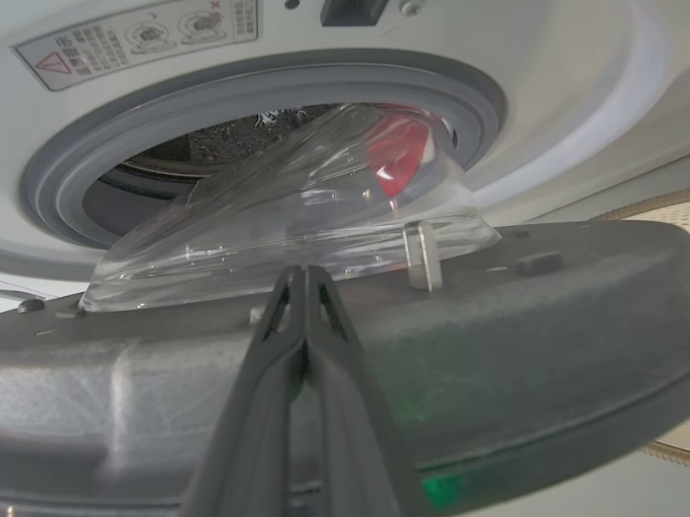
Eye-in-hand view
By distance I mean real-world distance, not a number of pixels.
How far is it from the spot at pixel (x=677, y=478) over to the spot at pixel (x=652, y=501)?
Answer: 4.2cm
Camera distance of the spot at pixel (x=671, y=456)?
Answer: 45.9cm
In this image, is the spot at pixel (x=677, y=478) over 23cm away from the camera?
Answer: yes
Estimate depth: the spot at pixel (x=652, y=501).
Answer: 48.6cm
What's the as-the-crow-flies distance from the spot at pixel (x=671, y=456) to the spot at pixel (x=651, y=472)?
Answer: 4.5cm
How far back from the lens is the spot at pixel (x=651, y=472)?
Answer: 49.1cm
